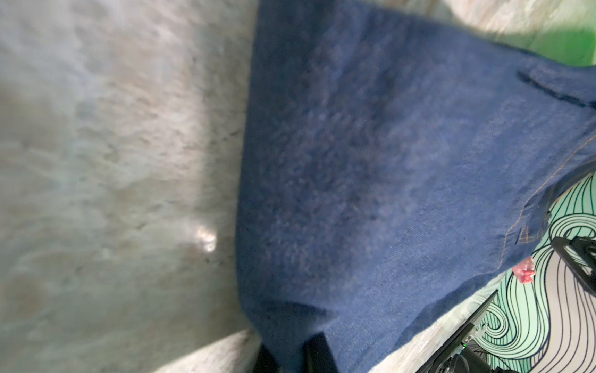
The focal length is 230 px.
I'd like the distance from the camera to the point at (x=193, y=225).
Approximately 6.1 cm.
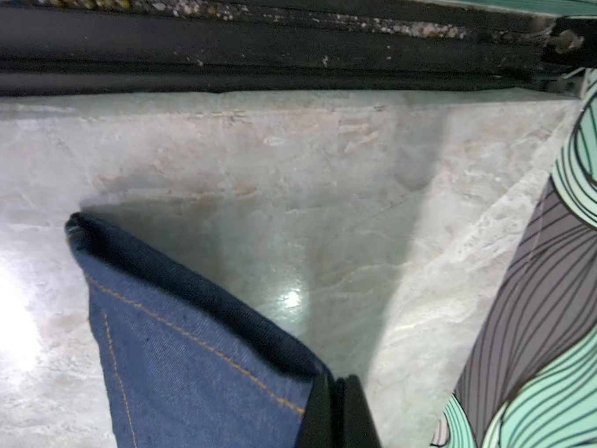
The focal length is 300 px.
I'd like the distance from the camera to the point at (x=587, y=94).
Approximately 22.3 cm.
